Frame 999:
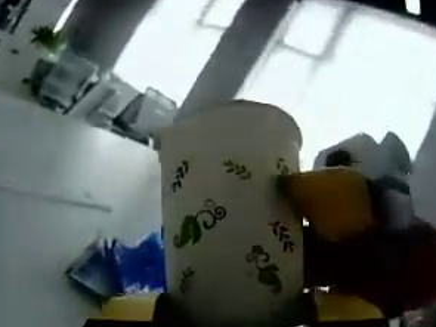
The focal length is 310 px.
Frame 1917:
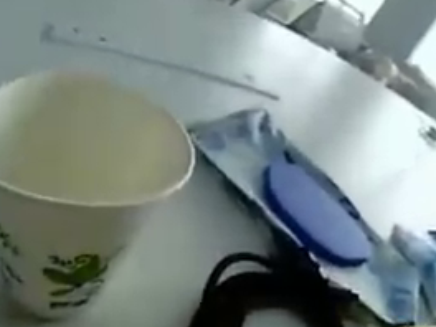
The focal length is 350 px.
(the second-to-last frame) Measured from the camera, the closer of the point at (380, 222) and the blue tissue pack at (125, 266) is the point at (380, 222).
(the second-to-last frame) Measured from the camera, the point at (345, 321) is 3.1 in away.
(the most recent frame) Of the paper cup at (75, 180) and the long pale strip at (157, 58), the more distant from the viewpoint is the long pale strip.
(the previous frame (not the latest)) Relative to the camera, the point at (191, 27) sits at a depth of 141.7 in.
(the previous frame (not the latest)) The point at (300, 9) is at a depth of 111.2 in.
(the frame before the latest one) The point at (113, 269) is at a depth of 13.4 in.
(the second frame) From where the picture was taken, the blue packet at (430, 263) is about 10.6 in away.
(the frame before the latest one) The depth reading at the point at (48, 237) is 13.8 in.
